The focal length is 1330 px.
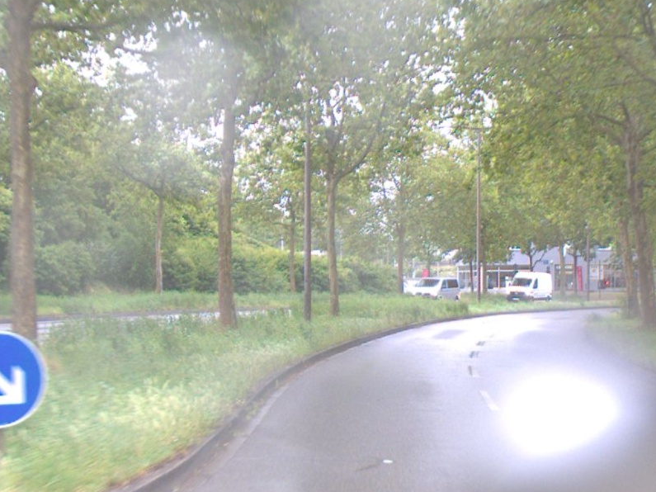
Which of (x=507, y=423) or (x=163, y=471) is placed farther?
(x=507, y=423)

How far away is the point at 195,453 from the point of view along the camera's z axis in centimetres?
1092

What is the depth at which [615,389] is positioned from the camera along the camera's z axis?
20252 mm

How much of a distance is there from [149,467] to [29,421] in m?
1.36

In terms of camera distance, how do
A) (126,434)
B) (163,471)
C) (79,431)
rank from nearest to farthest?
(163,471), (79,431), (126,434)

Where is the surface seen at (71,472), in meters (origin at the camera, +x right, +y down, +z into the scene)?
(-1.62, 1.37, 8.59)

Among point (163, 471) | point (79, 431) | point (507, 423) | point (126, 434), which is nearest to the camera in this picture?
point (163, 471)

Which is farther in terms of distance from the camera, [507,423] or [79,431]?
[507,423]

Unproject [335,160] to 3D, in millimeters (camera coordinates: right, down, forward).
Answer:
(272, -2787, 45682)

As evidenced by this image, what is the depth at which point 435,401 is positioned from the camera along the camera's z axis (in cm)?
1769

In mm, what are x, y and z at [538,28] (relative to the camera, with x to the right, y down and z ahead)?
(4295, -4223, 27002)

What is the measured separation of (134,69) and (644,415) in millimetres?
21703

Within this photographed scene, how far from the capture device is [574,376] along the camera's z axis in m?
22.7

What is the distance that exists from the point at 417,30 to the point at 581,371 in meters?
9.44

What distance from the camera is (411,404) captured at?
16.7m

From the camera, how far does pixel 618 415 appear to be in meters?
16.2

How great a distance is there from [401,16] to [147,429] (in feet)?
66.9

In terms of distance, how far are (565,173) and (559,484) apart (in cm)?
4492

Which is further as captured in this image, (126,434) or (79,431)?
(126,434)

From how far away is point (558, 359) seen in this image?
2792cm

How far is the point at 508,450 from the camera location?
12409mm

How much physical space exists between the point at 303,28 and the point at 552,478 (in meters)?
13.2

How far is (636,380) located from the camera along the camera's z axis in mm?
21908
